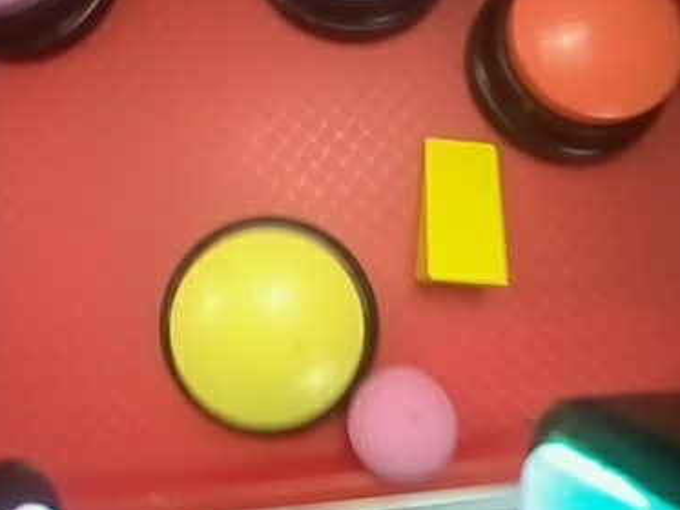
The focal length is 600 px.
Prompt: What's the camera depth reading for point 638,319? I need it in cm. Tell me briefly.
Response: From the lens, point 638,319 is about 25.5cm away.

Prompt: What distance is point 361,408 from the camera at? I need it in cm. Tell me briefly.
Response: Looking through the camera, point 361,408 is about 21.7cm away.

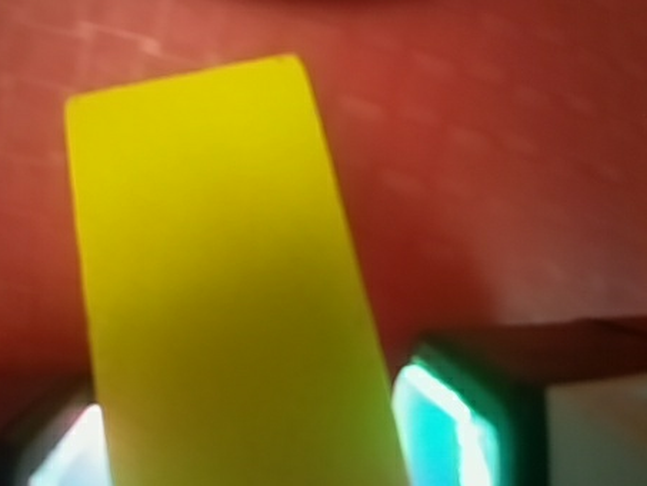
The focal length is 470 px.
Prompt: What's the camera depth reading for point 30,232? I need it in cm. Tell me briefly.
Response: From the lens, point 30,232 is about 5.6cm away.

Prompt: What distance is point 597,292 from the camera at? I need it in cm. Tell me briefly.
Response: Looking through the camera, point 597,292 is about 7.9cm away.

